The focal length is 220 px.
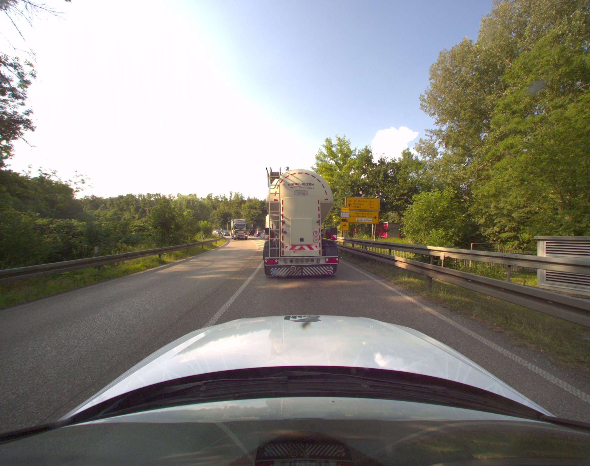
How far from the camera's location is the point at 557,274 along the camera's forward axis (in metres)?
6.44

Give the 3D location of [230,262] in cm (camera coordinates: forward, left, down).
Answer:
(1131, 355, 158)

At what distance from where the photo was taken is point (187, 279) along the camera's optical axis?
7337mm

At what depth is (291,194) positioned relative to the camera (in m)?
7.54

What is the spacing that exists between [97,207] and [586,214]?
2936cm

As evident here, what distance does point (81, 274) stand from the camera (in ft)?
25.5

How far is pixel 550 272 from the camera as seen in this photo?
6528 millimetres

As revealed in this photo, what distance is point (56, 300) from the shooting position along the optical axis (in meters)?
5.34

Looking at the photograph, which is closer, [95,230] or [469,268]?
[469,268]

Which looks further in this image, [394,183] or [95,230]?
[394,183]

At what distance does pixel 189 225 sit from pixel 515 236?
31.3 m

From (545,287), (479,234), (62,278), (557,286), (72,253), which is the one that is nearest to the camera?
(545,287)

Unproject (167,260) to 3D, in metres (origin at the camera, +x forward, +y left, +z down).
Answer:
(12.60, 7.52, 1.64)

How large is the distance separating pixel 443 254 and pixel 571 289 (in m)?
3.25

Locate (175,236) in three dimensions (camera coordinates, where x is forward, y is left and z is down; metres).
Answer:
(18.17, 10.15, 0.36)

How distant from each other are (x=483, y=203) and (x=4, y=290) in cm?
3115

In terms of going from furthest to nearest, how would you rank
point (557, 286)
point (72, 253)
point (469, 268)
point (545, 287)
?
point (72, 253), point (469, 268), point (557, 286), point (545, 287)

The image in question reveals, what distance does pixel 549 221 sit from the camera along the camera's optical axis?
347 inches

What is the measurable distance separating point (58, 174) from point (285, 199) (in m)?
20.5

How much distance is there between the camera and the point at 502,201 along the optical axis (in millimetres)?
22588

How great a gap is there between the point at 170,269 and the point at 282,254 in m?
5.82

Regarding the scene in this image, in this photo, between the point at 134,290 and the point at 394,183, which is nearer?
the point at 134,290

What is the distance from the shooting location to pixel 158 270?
9.43 m
